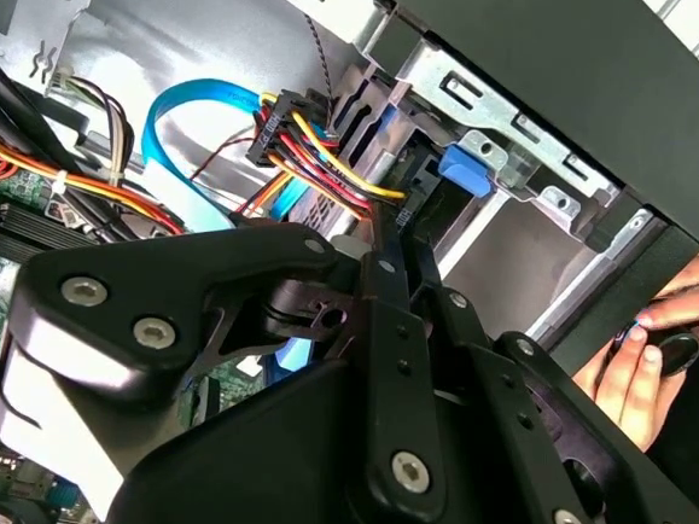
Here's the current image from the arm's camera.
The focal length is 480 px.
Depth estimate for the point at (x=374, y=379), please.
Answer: It's 77 millimetres away.
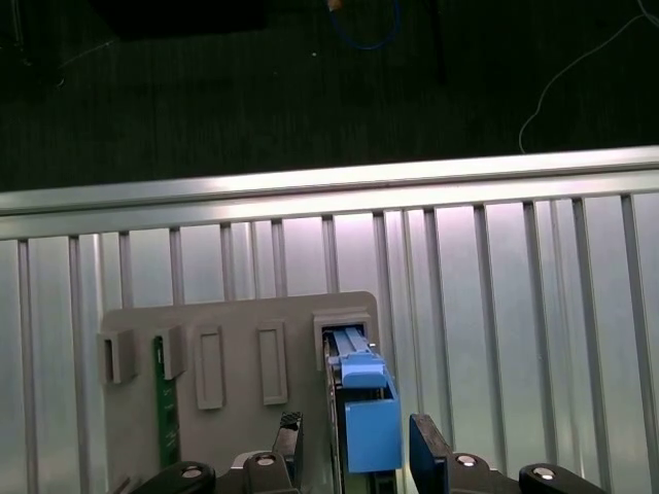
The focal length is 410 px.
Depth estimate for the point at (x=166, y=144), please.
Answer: It's 1079 millimetres away.
